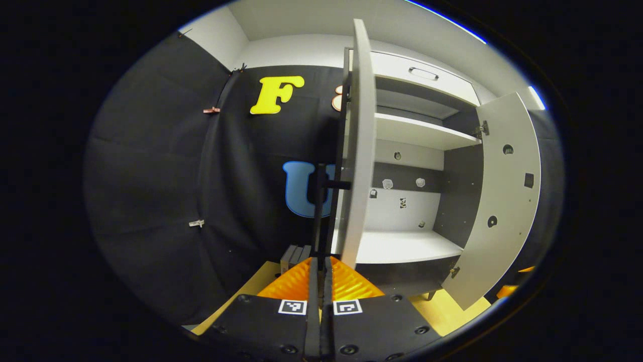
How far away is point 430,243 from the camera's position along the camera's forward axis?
0.483 metres

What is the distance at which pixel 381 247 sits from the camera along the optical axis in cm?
48.1

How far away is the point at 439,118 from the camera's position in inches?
21.68

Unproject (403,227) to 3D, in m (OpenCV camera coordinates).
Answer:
(0.378, 0.231, 0.640)

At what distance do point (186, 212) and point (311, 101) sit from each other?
36.76 inches

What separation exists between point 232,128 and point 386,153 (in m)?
0.799

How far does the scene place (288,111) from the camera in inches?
30.10

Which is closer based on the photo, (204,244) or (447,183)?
(447,183)

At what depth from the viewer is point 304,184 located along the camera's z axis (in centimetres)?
78.4

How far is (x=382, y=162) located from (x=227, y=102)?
3.105 feet

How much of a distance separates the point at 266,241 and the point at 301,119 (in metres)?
0.773

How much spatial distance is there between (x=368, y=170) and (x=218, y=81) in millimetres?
1086

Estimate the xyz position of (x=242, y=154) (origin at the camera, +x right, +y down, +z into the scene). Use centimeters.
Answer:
(-41.0, -16.7, 76.7)

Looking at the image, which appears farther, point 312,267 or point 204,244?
point 204,244

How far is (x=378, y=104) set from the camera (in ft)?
1.923

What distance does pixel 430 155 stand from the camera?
61.0cm

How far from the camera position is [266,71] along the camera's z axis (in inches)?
29.56

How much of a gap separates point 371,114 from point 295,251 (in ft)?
1.993

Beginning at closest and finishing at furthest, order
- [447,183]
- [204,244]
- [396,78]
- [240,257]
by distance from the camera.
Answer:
[396,78], [447,183], [204,244], [240,257]

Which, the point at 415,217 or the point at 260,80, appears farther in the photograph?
the point at 260,80

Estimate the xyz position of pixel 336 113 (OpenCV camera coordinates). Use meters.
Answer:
(0.082, -0.408, 0.763)

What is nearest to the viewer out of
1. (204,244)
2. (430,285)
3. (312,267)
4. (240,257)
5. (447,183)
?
(312,267)

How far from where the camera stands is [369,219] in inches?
25.87
